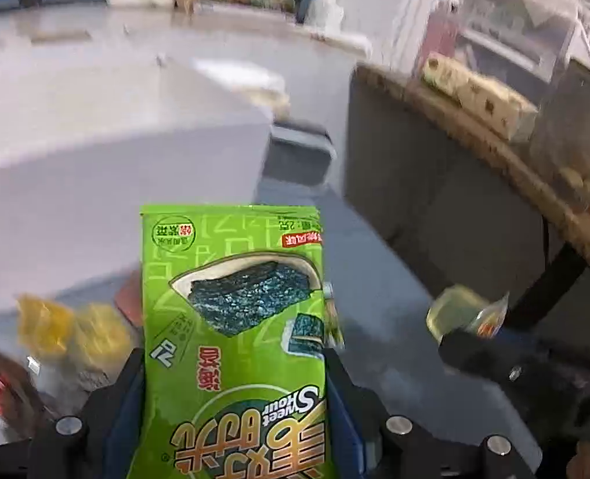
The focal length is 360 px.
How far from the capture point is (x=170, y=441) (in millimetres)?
88

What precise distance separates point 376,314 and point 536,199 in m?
0.356

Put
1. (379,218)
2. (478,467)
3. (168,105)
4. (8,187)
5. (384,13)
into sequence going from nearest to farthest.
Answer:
(478,467) < (8,187) < (168,105) < (384,13) < (379,218)

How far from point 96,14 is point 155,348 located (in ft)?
2.359

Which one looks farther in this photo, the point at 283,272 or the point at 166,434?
the point at 283,272

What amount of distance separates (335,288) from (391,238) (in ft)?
3.416

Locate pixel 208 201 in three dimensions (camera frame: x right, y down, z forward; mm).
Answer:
(-60, -27, 244)

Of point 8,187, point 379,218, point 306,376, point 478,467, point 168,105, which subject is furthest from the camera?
point 379,218

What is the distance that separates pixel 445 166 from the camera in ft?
3.825

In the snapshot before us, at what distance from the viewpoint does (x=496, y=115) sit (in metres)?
0.586

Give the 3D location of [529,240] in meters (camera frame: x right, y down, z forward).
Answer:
(0.776, -0.010, 0.988)

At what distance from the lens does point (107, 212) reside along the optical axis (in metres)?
0.189

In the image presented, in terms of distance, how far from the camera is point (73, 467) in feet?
0.181

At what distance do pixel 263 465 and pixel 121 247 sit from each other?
17.6 cm

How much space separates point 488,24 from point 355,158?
0.514 m

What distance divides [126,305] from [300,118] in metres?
0.568

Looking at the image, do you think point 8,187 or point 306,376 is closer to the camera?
point 306,376

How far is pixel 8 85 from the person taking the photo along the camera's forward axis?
9.22 inches

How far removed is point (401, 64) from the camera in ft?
2.388

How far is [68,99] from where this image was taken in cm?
28.8

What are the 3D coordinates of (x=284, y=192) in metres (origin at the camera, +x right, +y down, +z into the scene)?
(-0.011, -0.052, 0.394)

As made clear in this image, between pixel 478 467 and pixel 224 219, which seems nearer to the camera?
pixel 478 467

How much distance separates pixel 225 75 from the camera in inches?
14.29
